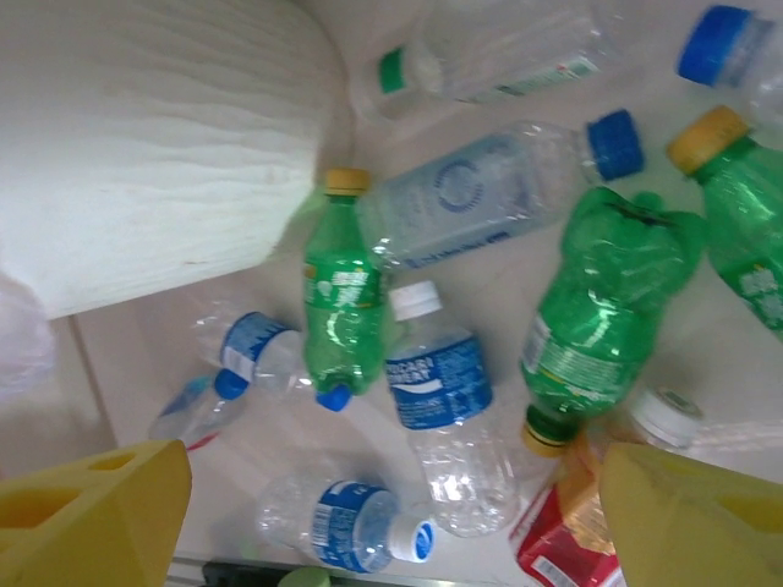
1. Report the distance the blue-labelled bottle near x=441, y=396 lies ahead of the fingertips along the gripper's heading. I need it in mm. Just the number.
161
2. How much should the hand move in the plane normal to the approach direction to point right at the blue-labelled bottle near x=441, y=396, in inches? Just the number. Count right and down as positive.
[1.1, 4.4]
